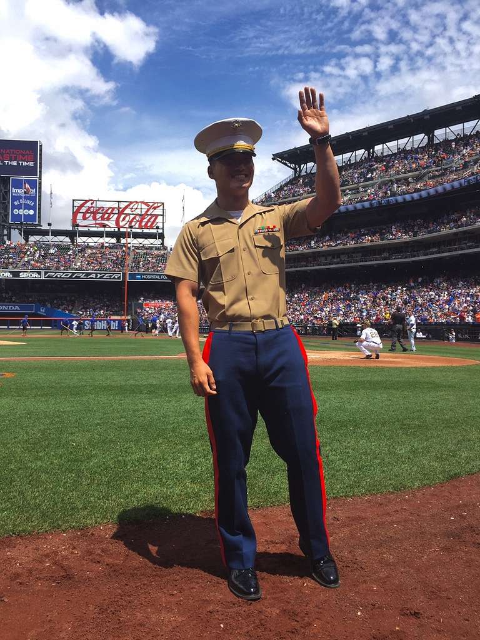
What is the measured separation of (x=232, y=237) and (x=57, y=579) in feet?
6.75

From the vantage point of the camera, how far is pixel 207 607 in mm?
2229

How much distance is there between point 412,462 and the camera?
4.54 m

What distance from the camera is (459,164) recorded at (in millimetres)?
39375

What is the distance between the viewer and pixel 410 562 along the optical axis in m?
2.65

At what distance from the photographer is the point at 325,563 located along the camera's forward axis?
2512mm

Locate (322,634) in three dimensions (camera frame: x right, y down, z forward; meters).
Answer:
(0.36, 1.36, 2.02)

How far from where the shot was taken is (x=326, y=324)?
36.2 m

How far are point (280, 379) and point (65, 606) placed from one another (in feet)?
4.93

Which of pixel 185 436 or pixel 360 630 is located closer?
pixel 360 630

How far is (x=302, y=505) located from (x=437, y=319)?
106 ft

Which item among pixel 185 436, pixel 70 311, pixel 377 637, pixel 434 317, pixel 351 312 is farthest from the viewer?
pixel 70 311

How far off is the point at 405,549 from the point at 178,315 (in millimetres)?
1962

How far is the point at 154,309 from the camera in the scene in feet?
164

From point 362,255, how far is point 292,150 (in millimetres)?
17702

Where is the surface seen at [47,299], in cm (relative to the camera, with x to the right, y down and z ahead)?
(-2261, -239, 5500)

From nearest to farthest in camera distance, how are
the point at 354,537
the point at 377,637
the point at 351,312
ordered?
the point at 377,637
the point at 354,537
the point at 351,312

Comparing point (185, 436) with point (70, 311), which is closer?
point (185, 436)

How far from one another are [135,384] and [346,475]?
6289 millimetres

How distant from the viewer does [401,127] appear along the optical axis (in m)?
44.7

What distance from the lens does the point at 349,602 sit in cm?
227

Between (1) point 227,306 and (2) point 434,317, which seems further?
(2) point 434,317

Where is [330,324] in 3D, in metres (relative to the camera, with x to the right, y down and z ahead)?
(6.69, 0.30, 34.38)
